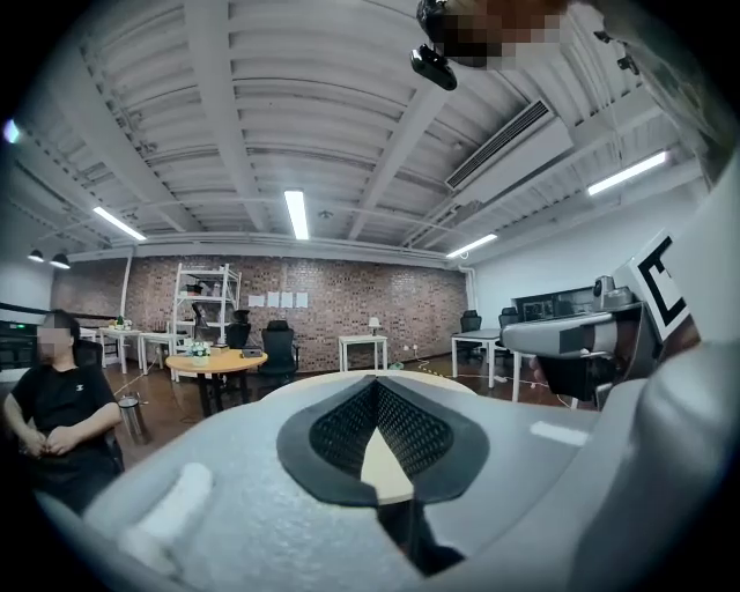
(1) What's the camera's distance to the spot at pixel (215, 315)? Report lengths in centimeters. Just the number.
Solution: 252.7
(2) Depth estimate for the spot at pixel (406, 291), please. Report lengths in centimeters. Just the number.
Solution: 398.9
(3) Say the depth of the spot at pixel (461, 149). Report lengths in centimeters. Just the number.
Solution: 153.1
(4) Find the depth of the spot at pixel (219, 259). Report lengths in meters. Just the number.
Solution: 2.732
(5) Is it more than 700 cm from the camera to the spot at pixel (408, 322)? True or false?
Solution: false
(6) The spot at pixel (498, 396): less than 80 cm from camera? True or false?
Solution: false
